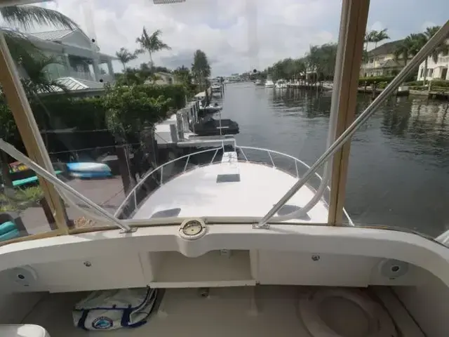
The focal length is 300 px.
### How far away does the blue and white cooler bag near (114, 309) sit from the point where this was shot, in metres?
Approximately 1.690 m.

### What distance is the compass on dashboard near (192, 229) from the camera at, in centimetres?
Somewhere near 147.4 cm.

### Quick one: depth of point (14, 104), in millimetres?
Depth: 1296 mm.

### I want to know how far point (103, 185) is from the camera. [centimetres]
175.9 cm or so.

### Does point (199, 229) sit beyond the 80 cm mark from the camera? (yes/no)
yes

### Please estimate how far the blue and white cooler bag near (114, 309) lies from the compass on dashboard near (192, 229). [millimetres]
That's roughly 711 mm.

